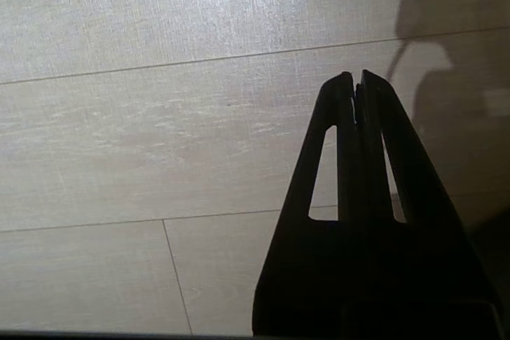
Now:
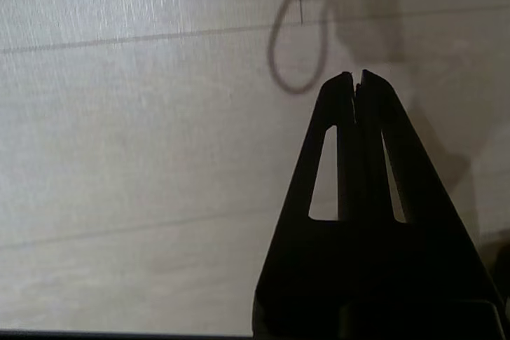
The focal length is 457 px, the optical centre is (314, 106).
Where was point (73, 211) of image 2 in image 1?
[189, 37]
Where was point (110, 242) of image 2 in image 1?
[219, 71]
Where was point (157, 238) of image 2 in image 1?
[261, 70]
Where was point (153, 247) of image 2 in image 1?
[256, 80]
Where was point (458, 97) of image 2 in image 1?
out of view
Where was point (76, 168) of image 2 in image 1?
out of view
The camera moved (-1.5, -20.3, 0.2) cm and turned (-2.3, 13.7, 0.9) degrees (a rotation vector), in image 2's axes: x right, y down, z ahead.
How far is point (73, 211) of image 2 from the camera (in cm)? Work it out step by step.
Match in image 1: (189, 37)
Lens distortion: small
With the camera's turn undone = (189, 37) rotated by (2.3, -13.7, -0.9) degrees = (58, 13)
Shift in y = 13 - 211 = -198 px
Pixels from centre = 13 - 106 = -93 px
Depth = (focal length * move down - pixels from centre * move ahead) / shift = (457 * (-20.3) - (-93) * 0.2) / (-198) = (-9277.1 - (-18.6)) / (-198) = -9258.5 / (-198) = 46.8 cm
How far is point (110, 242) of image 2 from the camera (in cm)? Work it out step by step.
Match in image 1: (219, 71)
Lens distortion: small
With the camera's turn undone = (219, 71) rotated by (2.3, -13.7, -0.9) degrees = (95, 51)
Shift in y = 51 - 242 = -191 px
Pixels from centre = 51 - 106 = -55 px
Depth = (focal length * move down - pixels from centre * move ahead) / shift = (457 * (-20.3) - (-55) * 0.2) / (-191) = (-9277.1 - (-11)) / (-191) = -9266.1 / (-191) = 48.5 cm
